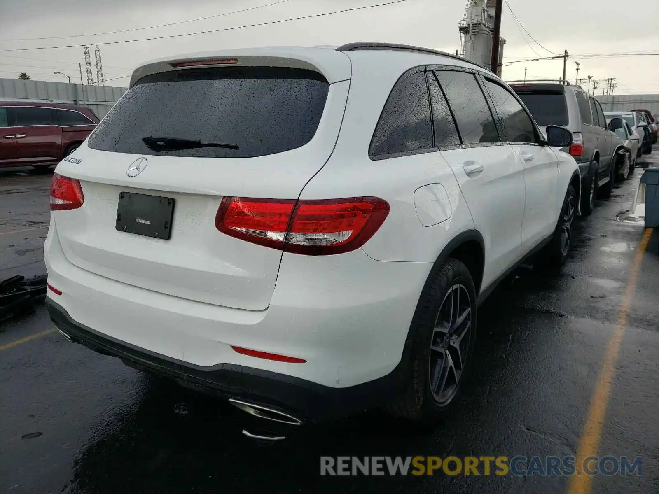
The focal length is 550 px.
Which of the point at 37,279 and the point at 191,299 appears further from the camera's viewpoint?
the point at 37,279

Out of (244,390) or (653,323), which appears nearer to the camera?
(244,390)

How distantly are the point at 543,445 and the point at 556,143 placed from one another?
293cm

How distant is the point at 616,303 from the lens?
4.73m

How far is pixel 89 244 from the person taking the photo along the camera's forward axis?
2.54 meters

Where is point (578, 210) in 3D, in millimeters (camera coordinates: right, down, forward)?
(2761, -400, 6074)

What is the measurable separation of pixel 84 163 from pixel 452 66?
7.05 ft

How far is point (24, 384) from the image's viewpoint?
129 inches

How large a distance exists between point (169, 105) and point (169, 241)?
2.43ft

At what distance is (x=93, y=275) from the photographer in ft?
8.33

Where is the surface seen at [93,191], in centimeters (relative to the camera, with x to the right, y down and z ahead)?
(-109, -26, 252)

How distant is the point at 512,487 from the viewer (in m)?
2.42

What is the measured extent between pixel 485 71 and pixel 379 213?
7.47 ft

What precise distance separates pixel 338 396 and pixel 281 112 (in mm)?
1168

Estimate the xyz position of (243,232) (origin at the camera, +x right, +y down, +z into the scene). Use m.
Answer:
(-0.32, -0.05, 2.07)

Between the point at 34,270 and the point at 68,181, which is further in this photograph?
the point at 34,270

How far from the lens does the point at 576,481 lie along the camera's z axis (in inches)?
96.7

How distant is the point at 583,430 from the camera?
282 cm

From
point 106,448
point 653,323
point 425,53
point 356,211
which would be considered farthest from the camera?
point 653,323

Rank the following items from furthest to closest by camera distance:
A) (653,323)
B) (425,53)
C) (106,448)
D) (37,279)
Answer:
(37,279)
(653,323)
(425,53)
(106,448)

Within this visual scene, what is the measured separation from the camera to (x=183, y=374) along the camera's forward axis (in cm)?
223

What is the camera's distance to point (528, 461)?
259 centimetres

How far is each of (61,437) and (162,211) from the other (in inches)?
54.0
